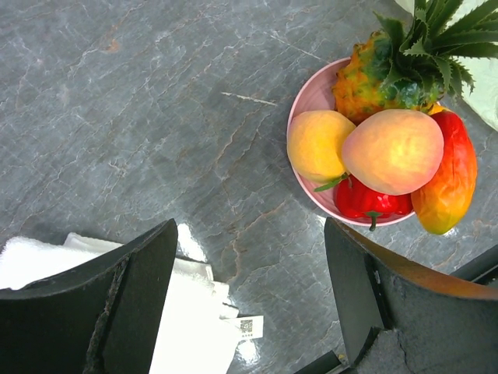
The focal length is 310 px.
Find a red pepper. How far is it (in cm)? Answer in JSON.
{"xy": [356, 202], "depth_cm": 31.4}
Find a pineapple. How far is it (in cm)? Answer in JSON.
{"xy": [403, 70], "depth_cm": 25.1}
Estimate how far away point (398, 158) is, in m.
0.233
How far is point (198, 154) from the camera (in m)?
0.355
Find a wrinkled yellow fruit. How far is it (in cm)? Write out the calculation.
Pixel: (319, 132)
Edges: (311, 180), (326, 111)
Size in pixels = sqrt((326 - 311)^2 + (180 - 111)^2) = 71 px
True size ≈ 7.0 cm
Depth = focal length * true size / size in pixels = 310 * 7.0 / 71 = 30.6 cm
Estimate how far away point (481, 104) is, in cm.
38.2
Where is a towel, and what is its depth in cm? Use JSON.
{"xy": [196, 342], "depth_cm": 29.9}
